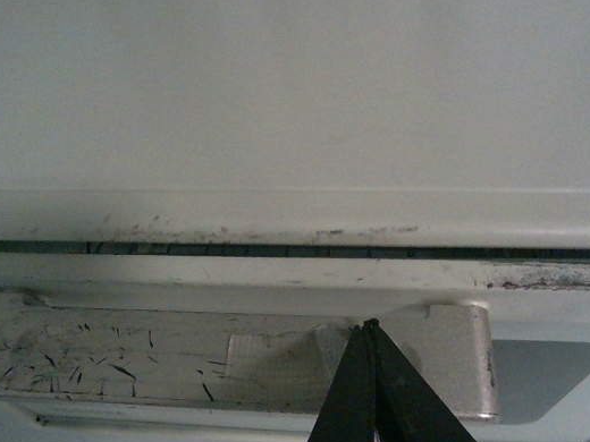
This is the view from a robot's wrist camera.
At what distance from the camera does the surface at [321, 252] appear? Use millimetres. 98
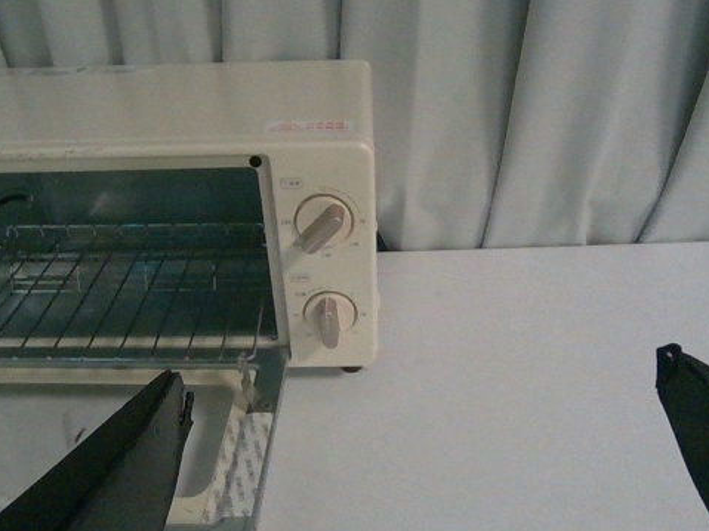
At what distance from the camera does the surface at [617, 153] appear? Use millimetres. 560
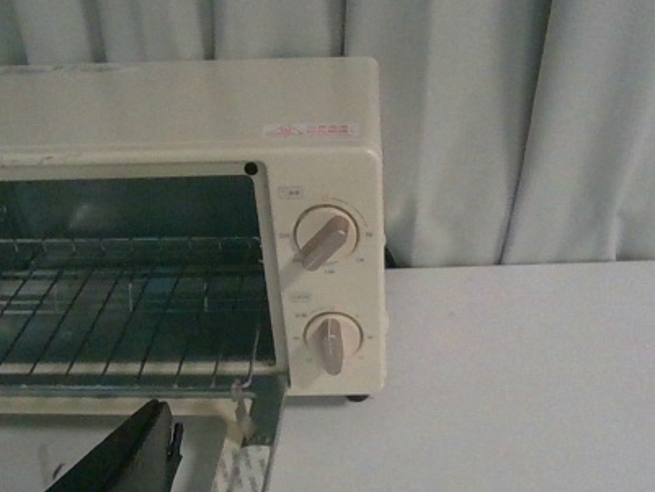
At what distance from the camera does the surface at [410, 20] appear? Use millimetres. 490
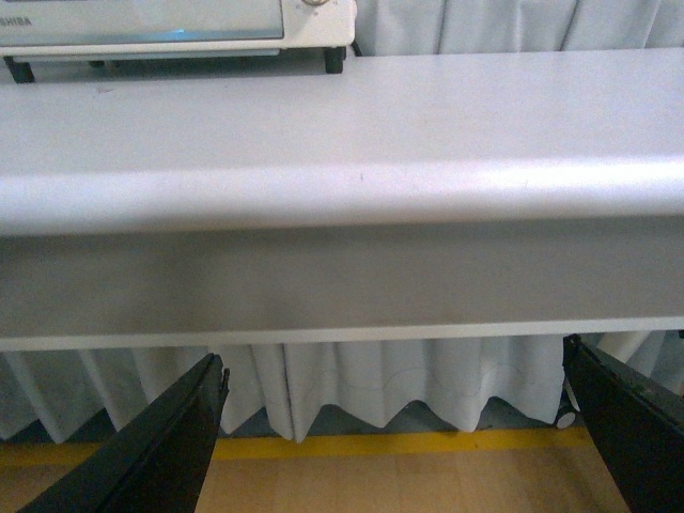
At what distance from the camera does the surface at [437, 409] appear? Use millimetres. 842
